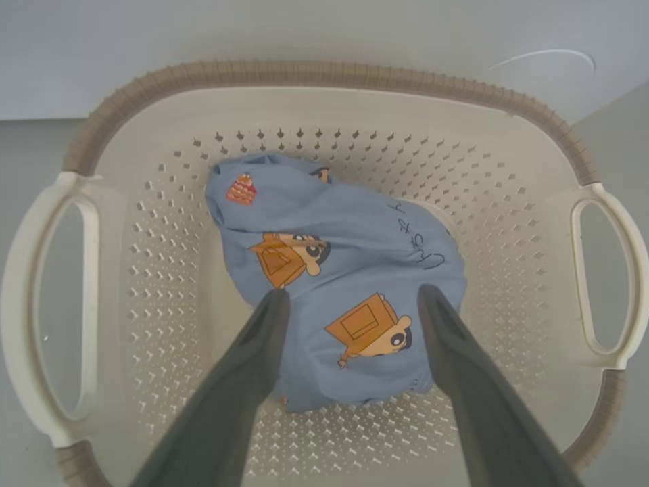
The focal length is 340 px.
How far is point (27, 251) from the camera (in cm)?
11.4
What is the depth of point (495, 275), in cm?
26.6
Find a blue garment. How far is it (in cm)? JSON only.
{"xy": [341, 244], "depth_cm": 18.9}
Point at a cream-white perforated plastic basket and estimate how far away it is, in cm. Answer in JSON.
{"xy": [449, 143], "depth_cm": 22.4}
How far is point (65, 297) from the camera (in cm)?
23.1
